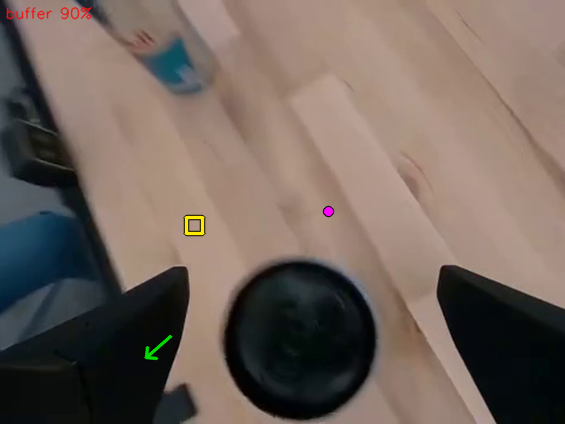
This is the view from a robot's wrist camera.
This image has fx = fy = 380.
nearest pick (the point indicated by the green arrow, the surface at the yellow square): the point indicated by the green arrow
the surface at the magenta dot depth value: 29.3cm
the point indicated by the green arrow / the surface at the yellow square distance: 24.3cm
